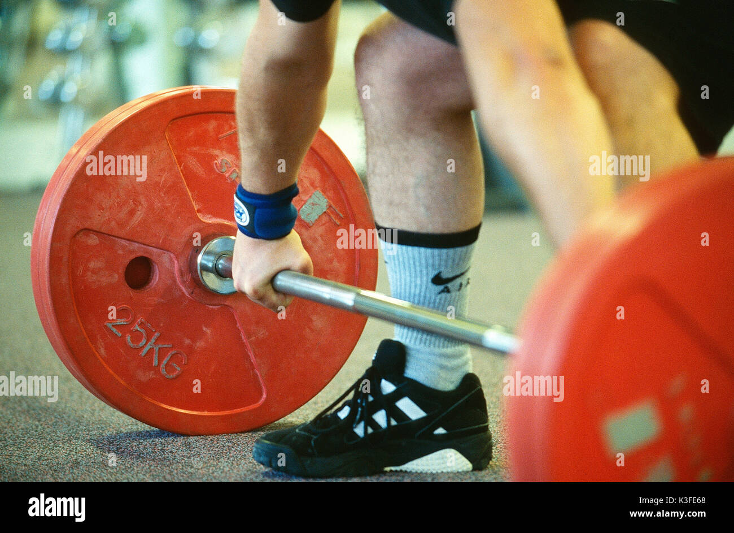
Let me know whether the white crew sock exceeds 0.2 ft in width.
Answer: yes
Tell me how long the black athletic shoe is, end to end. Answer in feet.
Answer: 1.0 ft
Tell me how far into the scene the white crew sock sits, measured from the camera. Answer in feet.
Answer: 4.6 ft
